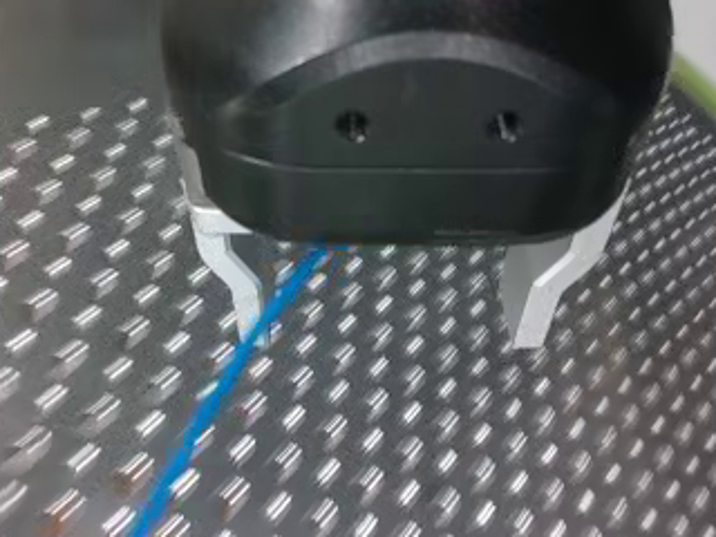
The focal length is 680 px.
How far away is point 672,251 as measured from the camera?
36.5cm

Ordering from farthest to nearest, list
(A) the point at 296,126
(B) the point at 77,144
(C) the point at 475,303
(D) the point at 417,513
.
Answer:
(C) the point at 475,303 > (B) the point at 77,144 > (D) the point at 417,513 > (A) the point at 296,126

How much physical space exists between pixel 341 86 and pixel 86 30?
0.821 feet

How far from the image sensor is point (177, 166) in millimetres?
260

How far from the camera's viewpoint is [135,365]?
206 mm

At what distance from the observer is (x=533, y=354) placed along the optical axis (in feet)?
0.91

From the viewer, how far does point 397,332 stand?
25.6 centimetres

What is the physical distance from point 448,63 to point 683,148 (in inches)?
16.66

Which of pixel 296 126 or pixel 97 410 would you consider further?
pixel 97 410

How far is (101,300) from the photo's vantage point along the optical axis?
214mm

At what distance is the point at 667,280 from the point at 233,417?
24.2 cm

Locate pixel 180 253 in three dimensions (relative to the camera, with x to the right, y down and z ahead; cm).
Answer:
(-6.2, -0.5, 23.7)

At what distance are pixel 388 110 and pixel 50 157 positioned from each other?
198 millimetres

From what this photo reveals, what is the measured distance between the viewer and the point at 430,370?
251 millimetres

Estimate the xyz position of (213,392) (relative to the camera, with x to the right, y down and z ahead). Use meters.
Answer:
(-0.045, 0.039, 0.211)

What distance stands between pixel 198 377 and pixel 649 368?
0.20 metres

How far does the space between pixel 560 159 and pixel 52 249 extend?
0.18 metres

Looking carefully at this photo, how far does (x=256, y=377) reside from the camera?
8.68 inches

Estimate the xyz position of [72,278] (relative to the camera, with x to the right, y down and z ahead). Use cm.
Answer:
(-9.1, 0.3, 21.5)

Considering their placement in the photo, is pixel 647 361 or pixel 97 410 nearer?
pixel 97 410

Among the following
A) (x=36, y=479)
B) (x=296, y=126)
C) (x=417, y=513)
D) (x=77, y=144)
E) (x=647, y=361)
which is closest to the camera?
(x=296, y=126)

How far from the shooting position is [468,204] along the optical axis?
3.47 inches

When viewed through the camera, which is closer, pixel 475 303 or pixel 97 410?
pixel 97 410
